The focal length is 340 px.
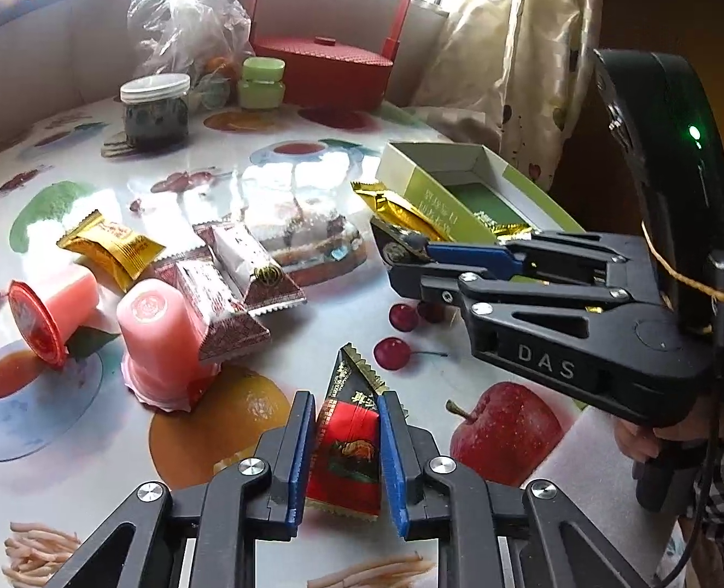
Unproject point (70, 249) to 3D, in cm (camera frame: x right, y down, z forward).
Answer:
(-17.2, -3.1, 14.3)

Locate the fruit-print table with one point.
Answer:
(246, 179)

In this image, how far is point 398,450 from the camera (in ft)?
0.273

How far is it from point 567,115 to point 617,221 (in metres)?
0.362

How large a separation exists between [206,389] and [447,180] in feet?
0.932

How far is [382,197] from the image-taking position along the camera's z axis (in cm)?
23.1

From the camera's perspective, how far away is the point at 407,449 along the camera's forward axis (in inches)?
3.30

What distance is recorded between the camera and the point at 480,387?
17.0cm

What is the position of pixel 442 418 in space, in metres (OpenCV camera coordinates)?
(0.040, 0.060, 0.152)

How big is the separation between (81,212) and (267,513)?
24.1 cm

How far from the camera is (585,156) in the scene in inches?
28.72

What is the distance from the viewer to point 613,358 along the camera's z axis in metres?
0.072

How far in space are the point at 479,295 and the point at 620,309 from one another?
2.13 inches

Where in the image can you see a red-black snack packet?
(349, 451)

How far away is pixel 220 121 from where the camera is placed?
0.308 meters

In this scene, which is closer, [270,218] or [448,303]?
[448,303]

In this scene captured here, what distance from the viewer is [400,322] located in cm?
18.3

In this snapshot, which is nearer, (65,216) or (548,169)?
(65,216)

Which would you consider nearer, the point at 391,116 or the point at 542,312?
the point at 542,312
